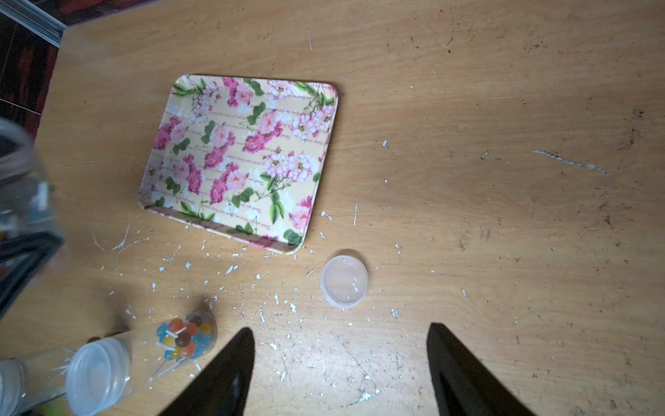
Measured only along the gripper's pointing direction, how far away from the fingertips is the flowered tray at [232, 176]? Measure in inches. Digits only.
10.0
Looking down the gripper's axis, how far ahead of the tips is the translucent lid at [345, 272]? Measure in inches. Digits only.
5.9
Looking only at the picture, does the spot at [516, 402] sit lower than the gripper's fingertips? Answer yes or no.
yes
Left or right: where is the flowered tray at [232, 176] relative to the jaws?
left
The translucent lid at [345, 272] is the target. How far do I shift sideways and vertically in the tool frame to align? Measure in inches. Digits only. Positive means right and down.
(0.3, 3.9)
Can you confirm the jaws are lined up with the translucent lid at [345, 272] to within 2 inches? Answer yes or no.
no
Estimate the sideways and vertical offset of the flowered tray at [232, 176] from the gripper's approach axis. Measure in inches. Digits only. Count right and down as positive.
(-6.1, 1.1)
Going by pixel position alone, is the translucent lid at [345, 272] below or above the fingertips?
above
